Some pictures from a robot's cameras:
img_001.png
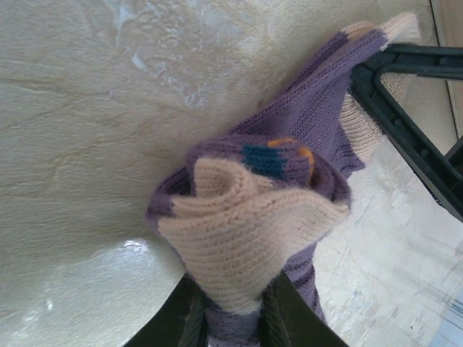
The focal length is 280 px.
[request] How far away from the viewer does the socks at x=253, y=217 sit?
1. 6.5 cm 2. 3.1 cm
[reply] 1
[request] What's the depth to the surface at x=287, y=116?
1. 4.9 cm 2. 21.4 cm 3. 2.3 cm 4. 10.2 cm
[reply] 4
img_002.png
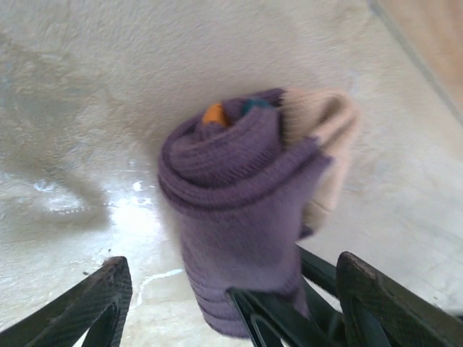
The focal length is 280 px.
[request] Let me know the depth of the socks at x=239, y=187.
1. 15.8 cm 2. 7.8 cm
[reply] 2
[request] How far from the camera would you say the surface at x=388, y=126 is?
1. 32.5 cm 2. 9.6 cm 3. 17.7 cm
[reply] 3
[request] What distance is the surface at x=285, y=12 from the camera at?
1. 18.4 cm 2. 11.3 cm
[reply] 2
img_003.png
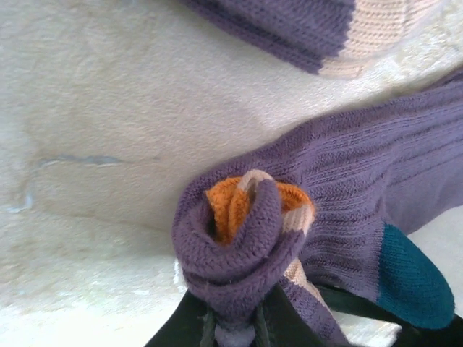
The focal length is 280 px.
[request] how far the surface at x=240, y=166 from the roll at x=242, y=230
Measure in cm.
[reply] 2.4 cm
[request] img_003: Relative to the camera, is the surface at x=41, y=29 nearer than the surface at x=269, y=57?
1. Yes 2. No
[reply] 1
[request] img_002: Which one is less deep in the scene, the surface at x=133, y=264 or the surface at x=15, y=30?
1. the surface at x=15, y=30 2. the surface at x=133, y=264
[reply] 1
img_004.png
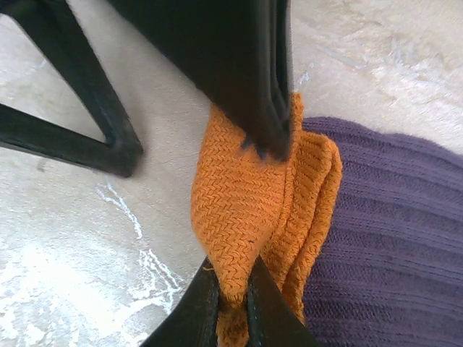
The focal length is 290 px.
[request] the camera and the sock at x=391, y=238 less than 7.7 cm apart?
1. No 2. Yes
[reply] 1
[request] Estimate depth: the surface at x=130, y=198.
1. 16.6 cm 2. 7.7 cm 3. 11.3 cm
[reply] 3
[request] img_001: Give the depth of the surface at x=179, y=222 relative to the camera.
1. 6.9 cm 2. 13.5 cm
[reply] 1
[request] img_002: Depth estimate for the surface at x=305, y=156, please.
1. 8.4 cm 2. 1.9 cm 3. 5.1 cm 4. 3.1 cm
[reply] 1
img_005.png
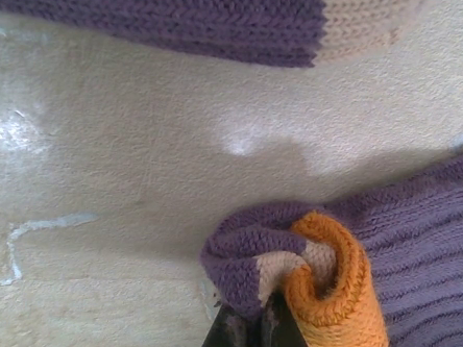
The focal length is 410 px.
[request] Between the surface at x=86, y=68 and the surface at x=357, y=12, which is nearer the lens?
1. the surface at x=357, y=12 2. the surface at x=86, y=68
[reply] 1
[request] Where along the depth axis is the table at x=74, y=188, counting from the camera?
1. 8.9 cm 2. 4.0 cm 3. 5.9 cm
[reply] 1
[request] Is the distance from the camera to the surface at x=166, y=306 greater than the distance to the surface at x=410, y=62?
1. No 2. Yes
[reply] 2
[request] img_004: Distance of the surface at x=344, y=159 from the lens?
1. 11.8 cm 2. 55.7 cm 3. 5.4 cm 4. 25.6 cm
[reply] 1
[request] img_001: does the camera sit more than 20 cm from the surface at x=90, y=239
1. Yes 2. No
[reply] 2
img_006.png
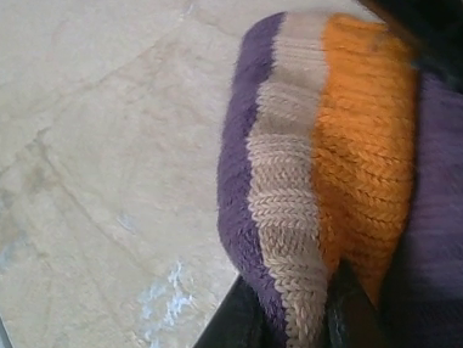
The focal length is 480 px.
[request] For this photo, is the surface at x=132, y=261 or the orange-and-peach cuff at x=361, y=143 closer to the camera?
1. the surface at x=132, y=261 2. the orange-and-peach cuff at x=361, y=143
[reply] 2
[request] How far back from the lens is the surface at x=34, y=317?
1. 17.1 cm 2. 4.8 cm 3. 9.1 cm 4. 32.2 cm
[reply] 1
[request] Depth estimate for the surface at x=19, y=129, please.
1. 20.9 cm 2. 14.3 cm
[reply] 1
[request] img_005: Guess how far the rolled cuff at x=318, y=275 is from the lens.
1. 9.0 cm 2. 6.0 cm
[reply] 1
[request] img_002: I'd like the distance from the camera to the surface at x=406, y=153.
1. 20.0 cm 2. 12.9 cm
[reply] 1
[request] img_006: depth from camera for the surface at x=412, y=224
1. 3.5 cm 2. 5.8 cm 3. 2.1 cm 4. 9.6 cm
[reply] 4
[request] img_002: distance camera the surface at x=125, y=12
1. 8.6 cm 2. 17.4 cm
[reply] 1
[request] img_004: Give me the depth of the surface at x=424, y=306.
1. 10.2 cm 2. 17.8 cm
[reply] 1
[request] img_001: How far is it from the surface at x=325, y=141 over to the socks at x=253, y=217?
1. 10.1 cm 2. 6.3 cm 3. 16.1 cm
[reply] 2
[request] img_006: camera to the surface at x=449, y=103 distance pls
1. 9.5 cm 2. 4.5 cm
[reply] 1
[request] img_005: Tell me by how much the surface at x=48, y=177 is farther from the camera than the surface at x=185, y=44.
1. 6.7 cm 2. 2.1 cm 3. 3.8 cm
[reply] 2
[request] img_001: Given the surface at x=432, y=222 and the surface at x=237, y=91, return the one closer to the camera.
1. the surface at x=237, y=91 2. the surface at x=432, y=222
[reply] 1
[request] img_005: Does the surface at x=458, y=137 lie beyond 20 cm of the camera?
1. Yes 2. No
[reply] 2
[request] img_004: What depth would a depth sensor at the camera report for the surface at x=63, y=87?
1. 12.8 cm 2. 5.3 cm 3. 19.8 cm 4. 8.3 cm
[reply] 1
